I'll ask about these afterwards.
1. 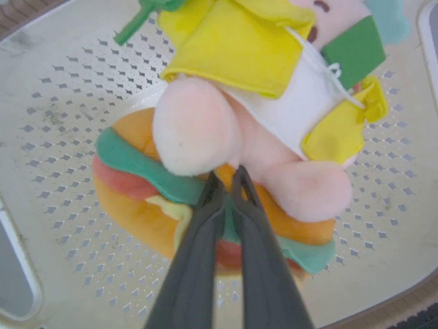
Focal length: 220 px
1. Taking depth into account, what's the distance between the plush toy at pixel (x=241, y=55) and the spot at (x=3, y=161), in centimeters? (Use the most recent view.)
17.7 cm
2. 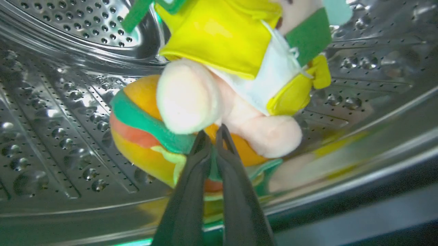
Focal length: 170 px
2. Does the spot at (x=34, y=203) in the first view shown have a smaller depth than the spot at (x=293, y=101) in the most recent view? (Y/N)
N
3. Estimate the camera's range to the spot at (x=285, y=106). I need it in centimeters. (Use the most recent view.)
10.8 cm
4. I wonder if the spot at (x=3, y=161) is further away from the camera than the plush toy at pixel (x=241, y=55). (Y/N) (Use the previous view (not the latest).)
Y
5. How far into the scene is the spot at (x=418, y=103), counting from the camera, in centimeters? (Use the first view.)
13.4 cm
